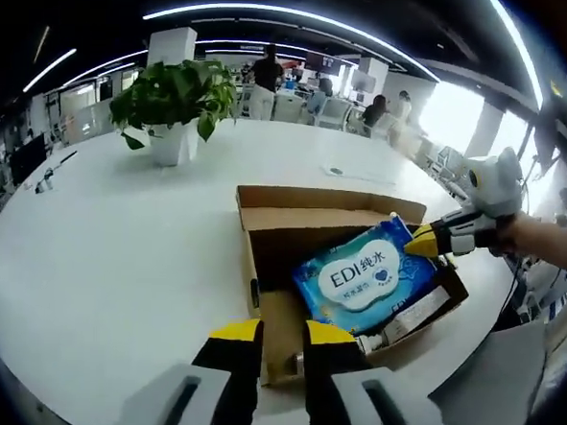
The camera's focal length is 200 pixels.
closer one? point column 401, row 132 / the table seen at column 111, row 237 the table seen at column 111, row 237
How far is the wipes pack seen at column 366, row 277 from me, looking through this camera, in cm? 22 cm
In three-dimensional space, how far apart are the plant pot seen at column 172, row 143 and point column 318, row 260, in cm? 46 cm
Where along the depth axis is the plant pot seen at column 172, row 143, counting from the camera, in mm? 449 mm
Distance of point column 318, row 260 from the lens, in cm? 25 cm
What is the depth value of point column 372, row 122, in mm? 2639 mm
